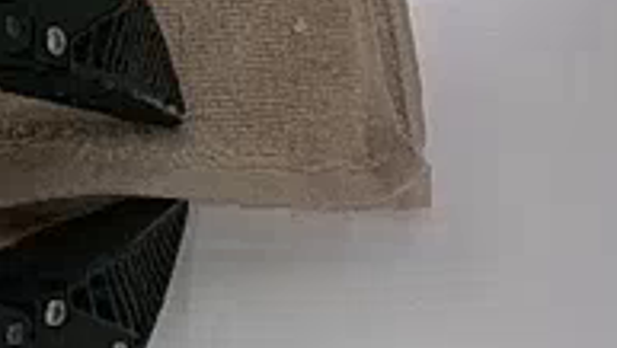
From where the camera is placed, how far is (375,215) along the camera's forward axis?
9.39 inches

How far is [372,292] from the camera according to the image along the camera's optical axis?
0.232 m

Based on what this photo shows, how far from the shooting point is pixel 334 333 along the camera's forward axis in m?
0.223

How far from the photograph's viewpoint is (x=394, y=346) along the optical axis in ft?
0.758

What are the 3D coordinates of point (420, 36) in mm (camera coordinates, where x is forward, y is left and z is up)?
(263, -43, 53)

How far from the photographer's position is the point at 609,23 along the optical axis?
31.7 centimetres

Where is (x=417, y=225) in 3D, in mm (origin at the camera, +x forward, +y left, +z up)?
(245, -39, -18)

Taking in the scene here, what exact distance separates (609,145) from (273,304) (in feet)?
0.576

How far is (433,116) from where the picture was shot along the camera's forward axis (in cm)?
25.8

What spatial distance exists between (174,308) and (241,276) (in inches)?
0.85

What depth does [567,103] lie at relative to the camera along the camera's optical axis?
0.958ft

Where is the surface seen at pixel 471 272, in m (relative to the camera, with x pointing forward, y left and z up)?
(0.251, -0.061, -0.037)

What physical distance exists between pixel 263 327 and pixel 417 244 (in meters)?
0.063

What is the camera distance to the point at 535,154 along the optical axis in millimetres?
277

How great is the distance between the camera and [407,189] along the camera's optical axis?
9.35 inches
